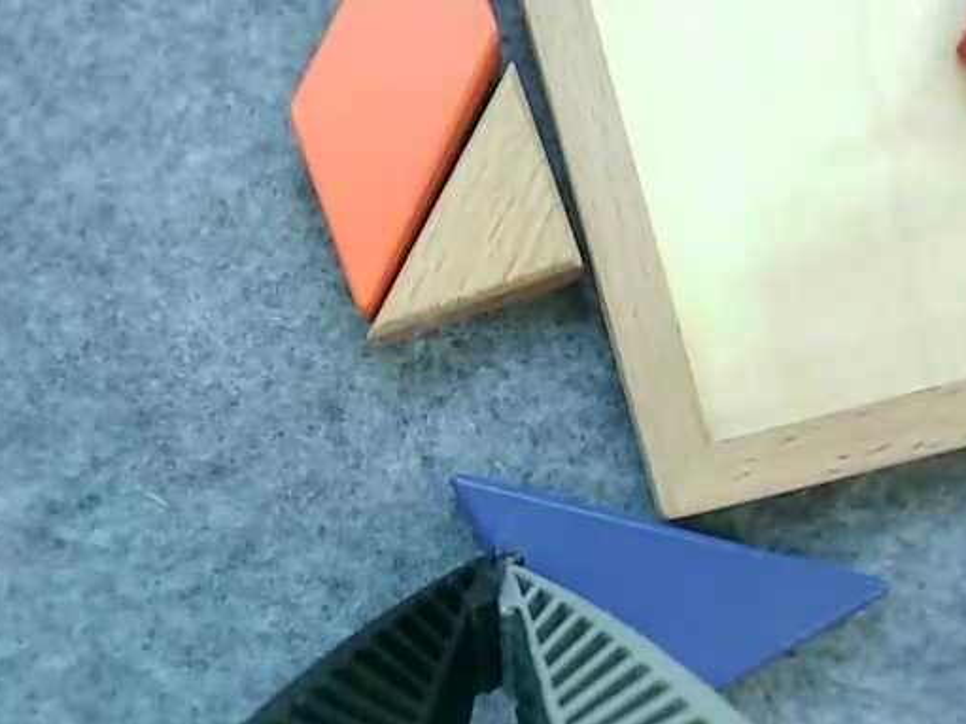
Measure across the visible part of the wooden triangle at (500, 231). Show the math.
Real size ≈ 2.5 cm
Edges: (437, 199), (581, 274)
Size in pixels = √((581 − 437)² + (274 − 199)²) = 162 px
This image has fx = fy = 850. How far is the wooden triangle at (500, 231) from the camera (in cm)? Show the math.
Depth = focal length × real size / size in pixels = 850 × 2.5 / 162 = 13.1 cm
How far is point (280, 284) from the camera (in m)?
0.14
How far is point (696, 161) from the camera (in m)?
0.13
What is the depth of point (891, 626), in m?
0.13
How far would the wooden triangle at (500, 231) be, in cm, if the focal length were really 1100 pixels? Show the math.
Depth = focal length × real size / size in pixels = 1100 × 2.5 / 162 = 17.0 cm
